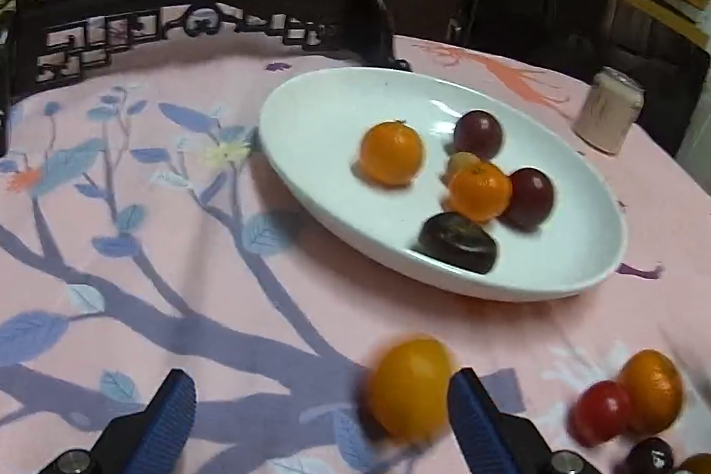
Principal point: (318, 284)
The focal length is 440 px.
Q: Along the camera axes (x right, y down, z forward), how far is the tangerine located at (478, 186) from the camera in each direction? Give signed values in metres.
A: (0.092, -0.042, 0.245)
